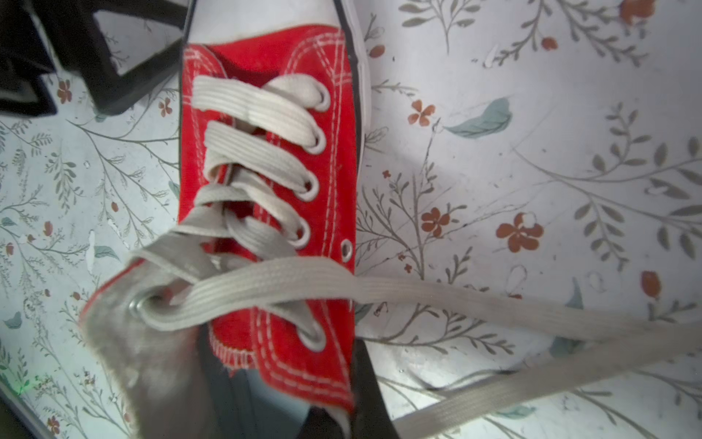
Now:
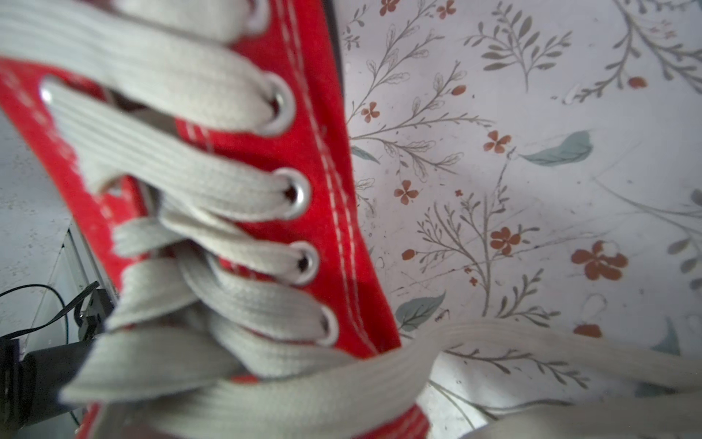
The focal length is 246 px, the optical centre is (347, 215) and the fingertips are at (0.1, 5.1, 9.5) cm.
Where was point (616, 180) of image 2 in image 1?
[533, 150]
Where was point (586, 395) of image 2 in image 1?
[511, 360]
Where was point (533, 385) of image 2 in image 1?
[468, 360]
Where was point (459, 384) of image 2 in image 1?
[402, 373]
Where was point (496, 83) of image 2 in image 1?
[416, 44]
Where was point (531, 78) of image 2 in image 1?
[451, 37]
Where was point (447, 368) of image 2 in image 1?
[389, 360]
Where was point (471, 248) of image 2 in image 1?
[403, 234]
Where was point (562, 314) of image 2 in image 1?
[490, 289]
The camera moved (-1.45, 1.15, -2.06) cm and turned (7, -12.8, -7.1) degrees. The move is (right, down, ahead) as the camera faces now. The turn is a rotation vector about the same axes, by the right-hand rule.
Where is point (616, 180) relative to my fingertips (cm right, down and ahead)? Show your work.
Match in image 1: (533, 150)
Lens distortion: small
Without the rotation = (533, 150) rotated by (-7, 12.8, 7.1) degrees = (640, 202)
Parallax in x = 640 − 616 = 24 px
Pixels from centre = 640 − 347 = 293 px
Depth = (focal length × move right − pixels from centre × move ahead) ÷ parallax = (246 × (-1.45) − 293 × (-2.06)) ÷ 24 = (-356.7 − (-603.58)) ÷ 24 = 246.88 ÷ 24 = 10.3 cm
Right of the camera ≈ 11.3 cm
Down from the camera ≈ -1.3 cm
From the fingertips = (right, down, depth) − fingertips = (11.3, -1.3, 10.3) − (0.1, 5.1, 9.5) = (11.2, -6.4, 0.8) cm
Would the fingertips close on that exact spot? no
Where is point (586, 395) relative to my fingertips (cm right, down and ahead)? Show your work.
Match in image 1: (511, 360)
Lens distortion: small
Without the rotation = (511, 360) rotated by (-7, 12.8, 7.1) degrees = (601, 472)
Parallax in y = 472 − 395 = 77 px
Pixels from centre = 472 − 215 = 257 px
Depth = (focal length × move down − pixels from centre × move ahead) ÷ parallax = (246 × 1.15 − 257 × (-2.06)) ÷ 77 = (282.9 − (-529.42)) ÷ 77 = 812.32 ÷ 77 = 10.5 cm
Right of the camera ≈ 10.2 cm
Down from the camera ≈ 7.2 cm
From the fingertips = (right, down, depth) − fingertips = (10.2, 7.2, 10.5) − (0.1, 5.1, 9.5) = (10.1, 2.1, 1.0) cm
Would the fingertips close on that exact spot? no
